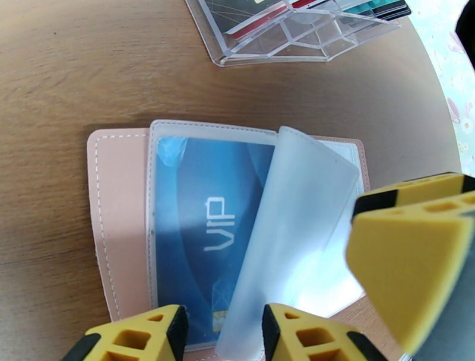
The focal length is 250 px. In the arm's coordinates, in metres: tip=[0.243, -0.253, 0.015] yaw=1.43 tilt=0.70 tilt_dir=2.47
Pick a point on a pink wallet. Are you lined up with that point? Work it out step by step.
Pink wallet: pixel (119, 208)
Spot straight below the gripper: (221, 301)
Error right in the picture ≈ -0.042 m
Error up in the picture ≈ 0.040 m
Picture right, in the arm's axes = (cos(yaw), sin(yaw)) = (cos(1.43), sin(1.43)) = (0.140, 0.990)
Picture up, in the arm's axes = (-sin(yaw), cos(yaw)) = (-0.990, 0.140)
Move = error right * picture right + error up * picture up = -0.042 * (0.140, 0.990) + 0.040 * (-0.990, 0.140) = (-0.045, -0.036) m
Goal = tip + move = (0.243, -0.253) + (-0.045, -0.036) = (0.198, -0.289) m
Length of the move = sqrt((-0.045)^2 + (-0.036)^2) = 0.058 m
Lined up (within 0.02 m)? 0.058 >= 0.02, so no
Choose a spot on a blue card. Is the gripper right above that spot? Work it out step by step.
Blue card: pixel (202, 219)
Spot straight below the gripper: (221, 301)
Error right in the picture ≈ -0.009 m
Error up in the picture ≈ 0.036 m
Picture right, in the arm's axes = (cos(yaw), sin(yaw)) = (cos(1.43), sin(1.43)) = (0.140, 0.990)
Picture up, in the arm's axes = (-sin(yaw), cos(yaw)) = (-0.990, 0.140)
Move = error right * picture right + error up * picture up = -0.009 * (0.140, 0.990) + 0.036 * (-0.990, 0.140) = (-0.037, -0.004) m
Goal = tip + move = (0.243, -0.253) + (-0.037, -0.004) = (0.206, -0.257) m
Length of the move = sqrt((-0.037)^2 + (-0.004)^2) = 0.037 m
Lined up (within 0.02 m)? 0.037 >= 0.02, so no
